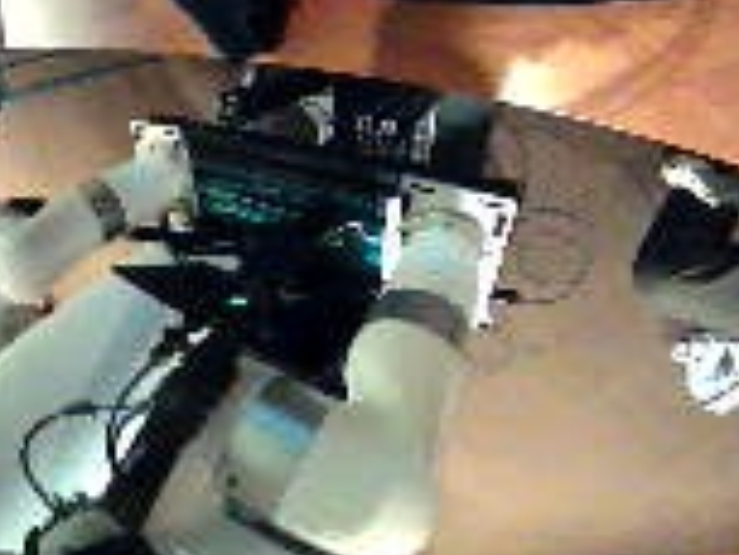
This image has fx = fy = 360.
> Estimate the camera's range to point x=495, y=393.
around 1731 mm
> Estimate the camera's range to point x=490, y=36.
around 231 mm
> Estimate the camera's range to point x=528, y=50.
around 228 mm
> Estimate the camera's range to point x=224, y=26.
around 279 mm
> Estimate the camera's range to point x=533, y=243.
around 1181 mm
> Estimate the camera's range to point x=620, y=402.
around 1501 mm
